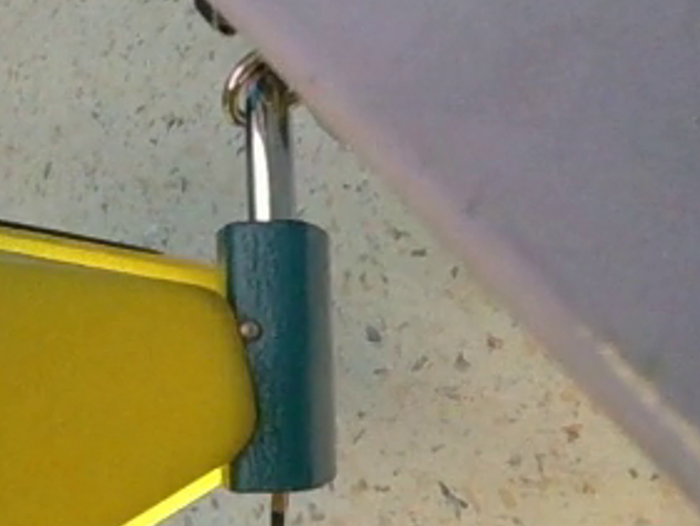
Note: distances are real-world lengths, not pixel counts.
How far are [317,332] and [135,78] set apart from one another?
0.619 ft

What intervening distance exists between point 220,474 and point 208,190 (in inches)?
5.89

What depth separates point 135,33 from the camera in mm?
264

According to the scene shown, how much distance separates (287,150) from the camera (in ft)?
0.302

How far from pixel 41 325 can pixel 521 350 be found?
0.100 m

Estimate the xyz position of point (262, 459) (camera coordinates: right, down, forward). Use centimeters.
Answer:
(-0.8, 1.7, 8.6)

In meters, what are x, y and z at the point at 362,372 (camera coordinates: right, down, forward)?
(0.002, 0.020, 0.184)

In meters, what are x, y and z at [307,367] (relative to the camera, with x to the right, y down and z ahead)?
(-0.004, 0.009, 0.088)

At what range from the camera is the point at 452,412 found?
0.168m

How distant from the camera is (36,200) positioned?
0.943ft

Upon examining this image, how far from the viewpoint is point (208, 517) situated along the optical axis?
0.206 meters

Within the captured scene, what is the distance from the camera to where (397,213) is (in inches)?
7.28

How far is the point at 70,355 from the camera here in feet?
0.252

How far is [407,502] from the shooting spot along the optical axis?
0.171 m

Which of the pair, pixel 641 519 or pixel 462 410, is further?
pixel 462 410

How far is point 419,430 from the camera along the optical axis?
172mm

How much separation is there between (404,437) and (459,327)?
0.072 feet
